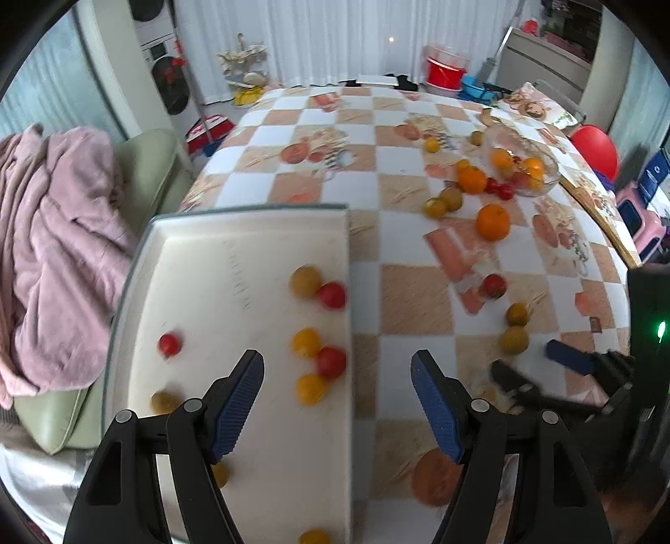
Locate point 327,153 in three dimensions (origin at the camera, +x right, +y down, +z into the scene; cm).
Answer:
(-1.4, -17.8, 31.5)

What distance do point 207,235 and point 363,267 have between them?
0.541 feet

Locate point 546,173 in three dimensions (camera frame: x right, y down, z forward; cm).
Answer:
(30.9, -16.6, 26.1)

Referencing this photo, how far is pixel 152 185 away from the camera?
53.8 centimetres

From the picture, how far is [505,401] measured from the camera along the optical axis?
16.6cm

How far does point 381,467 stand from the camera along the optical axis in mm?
153

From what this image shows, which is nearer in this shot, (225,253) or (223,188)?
(225,253)

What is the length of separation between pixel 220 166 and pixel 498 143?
1.366 feet

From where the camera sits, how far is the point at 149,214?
21.75 inches

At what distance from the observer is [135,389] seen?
17.2cm

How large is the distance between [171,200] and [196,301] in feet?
2.083

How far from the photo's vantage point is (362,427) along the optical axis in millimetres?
169

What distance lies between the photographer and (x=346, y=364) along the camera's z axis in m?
0.175

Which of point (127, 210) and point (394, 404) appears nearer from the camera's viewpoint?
point (394, 404)

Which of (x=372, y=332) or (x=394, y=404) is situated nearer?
(x=394, y=404)

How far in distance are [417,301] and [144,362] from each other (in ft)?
0.843

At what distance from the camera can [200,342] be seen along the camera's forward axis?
194mm

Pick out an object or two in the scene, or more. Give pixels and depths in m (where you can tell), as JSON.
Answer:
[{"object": "table", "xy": [402, 201], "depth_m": 0.267}, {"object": "clear glass bowl", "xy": [523, 165]}, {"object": "white tray", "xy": [235, 268], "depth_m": 0.227}]
